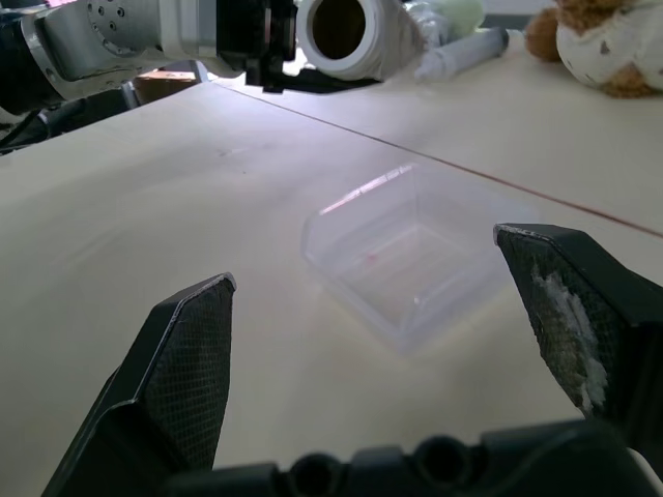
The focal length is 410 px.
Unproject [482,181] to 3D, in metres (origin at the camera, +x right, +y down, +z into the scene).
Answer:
(0.122, -0.049, 0.316)

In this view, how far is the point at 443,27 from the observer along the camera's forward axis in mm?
598

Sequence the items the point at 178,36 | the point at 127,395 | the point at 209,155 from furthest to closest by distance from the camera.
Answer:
the point at 209,155 > the point at 178,36 > the point at 127,395

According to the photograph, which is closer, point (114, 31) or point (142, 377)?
point (142, 377)

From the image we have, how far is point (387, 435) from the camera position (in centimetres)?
16.4

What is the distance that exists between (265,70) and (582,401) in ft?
0.882

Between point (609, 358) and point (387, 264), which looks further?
point (387, 264)

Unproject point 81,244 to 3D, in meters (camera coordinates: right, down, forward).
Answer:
(-0.194, 0.000, 0.324)

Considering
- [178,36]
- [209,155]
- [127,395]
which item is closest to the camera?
[127,395]

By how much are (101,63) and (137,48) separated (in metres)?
0.031

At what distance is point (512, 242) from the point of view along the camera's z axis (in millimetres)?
94

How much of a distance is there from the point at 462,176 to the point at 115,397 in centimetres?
30.3

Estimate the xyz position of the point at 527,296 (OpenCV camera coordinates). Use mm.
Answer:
(43, 11, 86)

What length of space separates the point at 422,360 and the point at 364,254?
0.097m

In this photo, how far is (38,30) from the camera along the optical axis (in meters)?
0.271

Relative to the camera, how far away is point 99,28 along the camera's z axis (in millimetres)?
269

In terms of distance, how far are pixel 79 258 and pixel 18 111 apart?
0.116 meters

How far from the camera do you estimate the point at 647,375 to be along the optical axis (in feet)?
0.188

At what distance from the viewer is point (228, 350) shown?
0.092m

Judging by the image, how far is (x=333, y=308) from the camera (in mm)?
224

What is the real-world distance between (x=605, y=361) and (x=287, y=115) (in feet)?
1.672

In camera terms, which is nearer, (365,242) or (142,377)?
(142,377)

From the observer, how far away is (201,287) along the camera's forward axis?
0.086 meters
